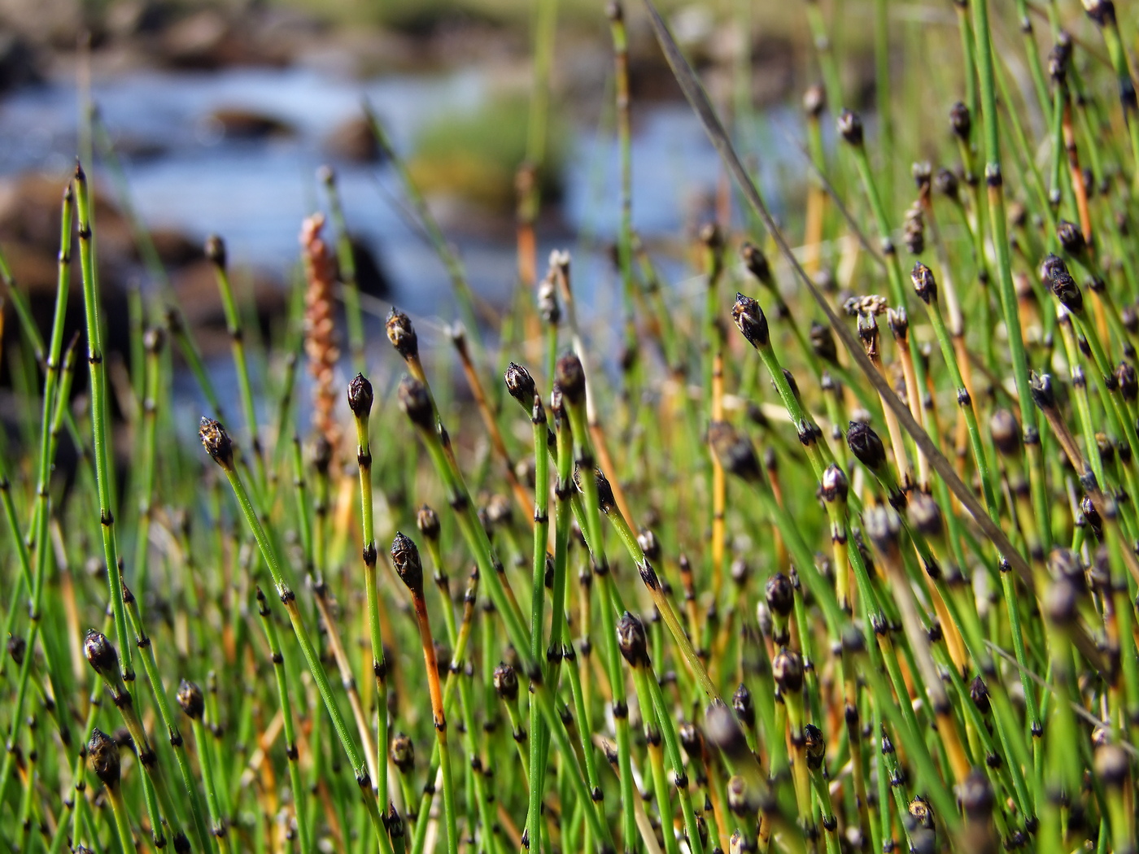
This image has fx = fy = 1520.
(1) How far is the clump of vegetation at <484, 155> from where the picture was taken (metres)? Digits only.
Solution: 2.10
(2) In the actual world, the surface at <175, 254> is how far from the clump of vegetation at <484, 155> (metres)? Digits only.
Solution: 0.61
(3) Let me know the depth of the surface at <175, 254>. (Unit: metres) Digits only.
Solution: 1.61
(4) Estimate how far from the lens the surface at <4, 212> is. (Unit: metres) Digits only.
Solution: 1.43
